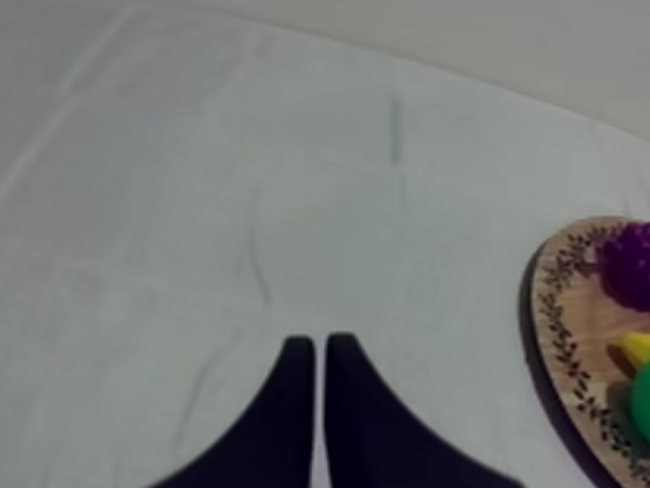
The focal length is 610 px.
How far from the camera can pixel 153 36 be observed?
0.56 metres

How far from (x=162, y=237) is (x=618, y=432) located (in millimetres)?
316

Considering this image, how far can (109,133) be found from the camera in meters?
0.44

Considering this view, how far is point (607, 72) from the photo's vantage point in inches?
24.49

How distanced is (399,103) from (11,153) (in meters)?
0.35

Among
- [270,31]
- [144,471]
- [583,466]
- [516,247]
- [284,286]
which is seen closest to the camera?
[144,471]

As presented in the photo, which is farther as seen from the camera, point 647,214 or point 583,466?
point 647,214

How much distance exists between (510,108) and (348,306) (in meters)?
0.36

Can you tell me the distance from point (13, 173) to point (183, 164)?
0.13 m

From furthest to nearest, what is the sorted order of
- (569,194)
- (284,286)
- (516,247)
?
(569,194) > (516,247) > (284,286)

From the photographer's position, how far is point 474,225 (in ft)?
1.51

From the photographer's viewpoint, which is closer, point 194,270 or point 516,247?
point 194,270

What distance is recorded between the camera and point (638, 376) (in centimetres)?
33.4

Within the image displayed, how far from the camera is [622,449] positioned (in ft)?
1.05

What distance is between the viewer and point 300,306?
36.9 centimetres

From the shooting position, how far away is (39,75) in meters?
0.48

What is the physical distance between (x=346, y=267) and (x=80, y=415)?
197mm

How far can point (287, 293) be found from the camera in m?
0.37

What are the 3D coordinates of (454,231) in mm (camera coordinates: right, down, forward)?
(98, -10, 452)

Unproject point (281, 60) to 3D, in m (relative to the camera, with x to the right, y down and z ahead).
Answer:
(-0.043, -0.183, 0.579)

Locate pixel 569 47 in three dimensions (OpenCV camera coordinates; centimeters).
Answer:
(27.4, -21.9, 60.9)

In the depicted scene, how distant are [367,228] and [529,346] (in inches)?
5.57

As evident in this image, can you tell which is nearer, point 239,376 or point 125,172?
point 239,376
